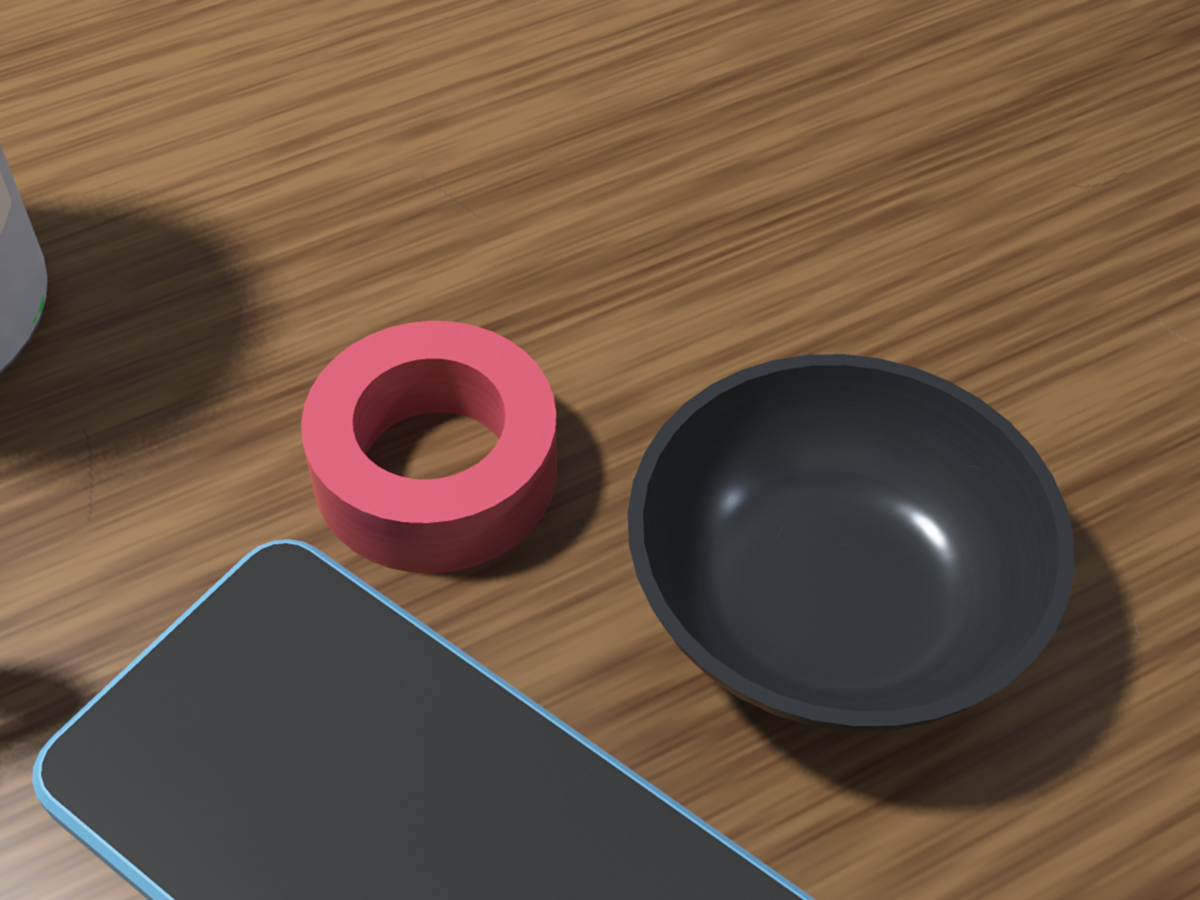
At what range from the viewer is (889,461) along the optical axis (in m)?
0.353

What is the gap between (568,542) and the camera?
35.2 cm

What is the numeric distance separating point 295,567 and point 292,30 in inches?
7.01

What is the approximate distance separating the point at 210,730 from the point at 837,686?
122 mm

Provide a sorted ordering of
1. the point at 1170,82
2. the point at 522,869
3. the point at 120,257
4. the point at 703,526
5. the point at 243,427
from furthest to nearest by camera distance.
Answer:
the point at 1170,82
the point at 120,257
the point at 243,427
the point at 703,526
the point at 522,869

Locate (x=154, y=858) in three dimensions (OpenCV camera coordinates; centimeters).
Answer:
(-8.1, 7.4, 30.1)

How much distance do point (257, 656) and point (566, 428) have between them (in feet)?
0.286

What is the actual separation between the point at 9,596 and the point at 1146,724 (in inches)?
9.12

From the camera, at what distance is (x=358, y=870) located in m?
0.300

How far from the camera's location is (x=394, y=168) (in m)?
0.419

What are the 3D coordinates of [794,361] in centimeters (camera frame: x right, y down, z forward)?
(4.1, -1.8, 34.7)

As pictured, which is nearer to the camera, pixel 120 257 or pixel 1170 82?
pixel 120 257

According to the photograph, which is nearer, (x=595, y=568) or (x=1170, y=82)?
(x=595, y=568)

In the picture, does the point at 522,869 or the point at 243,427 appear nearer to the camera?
the point at 522,869

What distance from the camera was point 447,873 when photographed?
0.300 meters

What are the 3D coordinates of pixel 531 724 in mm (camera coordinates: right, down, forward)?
(-13, 53, 318)

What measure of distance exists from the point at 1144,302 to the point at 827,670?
0.132 meters

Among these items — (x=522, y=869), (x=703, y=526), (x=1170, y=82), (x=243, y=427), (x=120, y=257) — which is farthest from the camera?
(x=1170, y=82)

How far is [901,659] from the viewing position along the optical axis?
332mm

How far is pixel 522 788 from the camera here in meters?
0.310

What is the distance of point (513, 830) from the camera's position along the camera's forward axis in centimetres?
30.5

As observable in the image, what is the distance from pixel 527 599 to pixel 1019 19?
0.226m

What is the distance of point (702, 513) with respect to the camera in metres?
0.345
